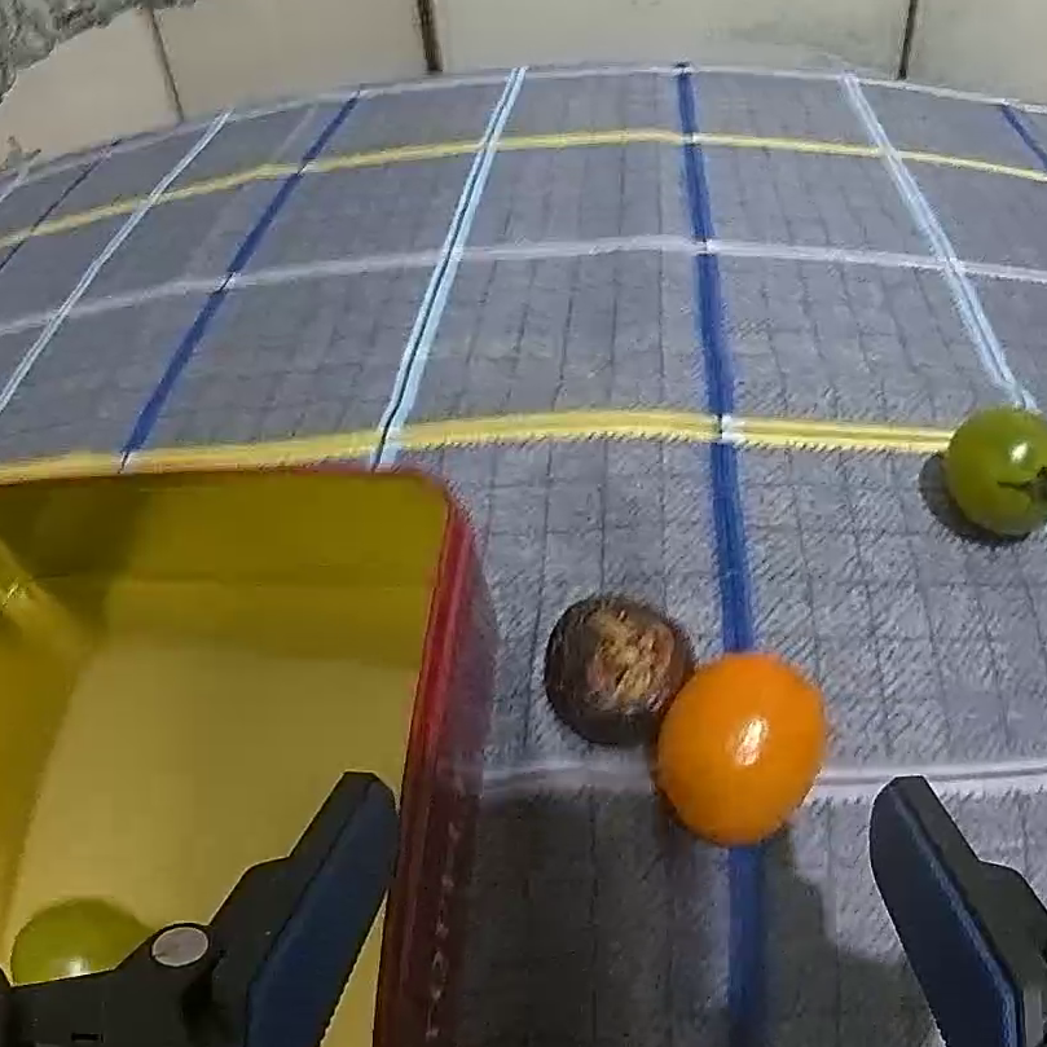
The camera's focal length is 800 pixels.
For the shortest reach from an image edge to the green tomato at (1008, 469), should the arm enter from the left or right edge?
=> right
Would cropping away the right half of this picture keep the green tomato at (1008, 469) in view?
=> no
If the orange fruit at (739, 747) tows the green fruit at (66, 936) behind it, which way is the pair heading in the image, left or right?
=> right
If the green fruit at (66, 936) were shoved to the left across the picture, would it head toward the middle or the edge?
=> the edge
